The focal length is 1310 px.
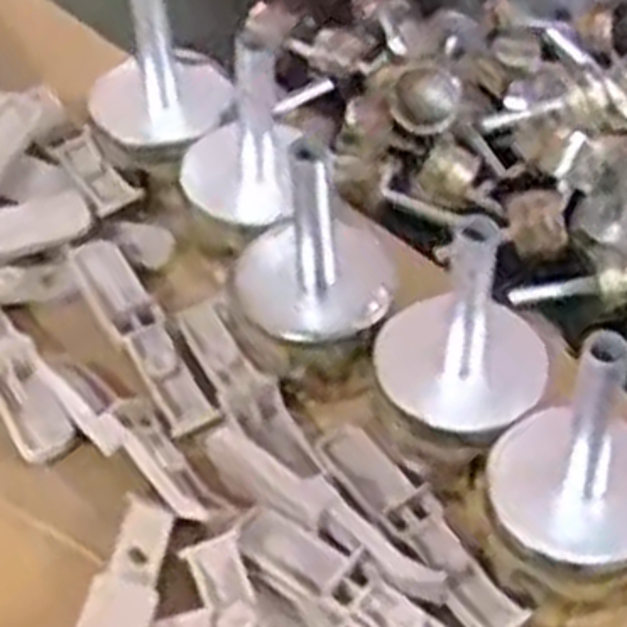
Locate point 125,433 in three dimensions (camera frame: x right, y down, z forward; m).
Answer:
(-0.066, 0.042, 0.477)

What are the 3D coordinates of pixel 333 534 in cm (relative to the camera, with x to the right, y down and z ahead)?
(0.7, 7.5, 45.6)

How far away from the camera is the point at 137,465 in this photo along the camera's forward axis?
0.475 m

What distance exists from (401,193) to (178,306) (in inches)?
21.64

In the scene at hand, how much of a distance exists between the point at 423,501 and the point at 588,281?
0.588 metres

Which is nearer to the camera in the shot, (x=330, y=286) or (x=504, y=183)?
(x=330, y=286)

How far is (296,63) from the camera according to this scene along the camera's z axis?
118.9 cm

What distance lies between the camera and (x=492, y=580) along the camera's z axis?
44.5 cm

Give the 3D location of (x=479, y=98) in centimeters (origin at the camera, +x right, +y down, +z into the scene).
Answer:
(14.9, -19.3, 116.0)

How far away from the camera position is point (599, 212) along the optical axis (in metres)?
1.055

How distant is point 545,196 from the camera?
1022mm

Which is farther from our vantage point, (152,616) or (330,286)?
(330,286)

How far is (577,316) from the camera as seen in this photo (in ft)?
3.161

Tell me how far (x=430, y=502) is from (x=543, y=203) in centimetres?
59.9

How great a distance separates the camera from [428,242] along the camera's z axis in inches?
41.56

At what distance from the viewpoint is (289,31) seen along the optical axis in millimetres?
1219

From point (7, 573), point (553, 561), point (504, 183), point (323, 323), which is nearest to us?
point (553, 561)

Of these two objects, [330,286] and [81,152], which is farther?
[81,152]

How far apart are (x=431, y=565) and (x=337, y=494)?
4.0cm

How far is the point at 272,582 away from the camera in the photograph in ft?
1.468

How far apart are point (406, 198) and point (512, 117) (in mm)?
153

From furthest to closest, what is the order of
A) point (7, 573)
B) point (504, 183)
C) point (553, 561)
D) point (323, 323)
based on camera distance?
point (504, 183), point (323, 323), point (7, 573), point (553, 561)

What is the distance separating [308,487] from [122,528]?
2.51 inches
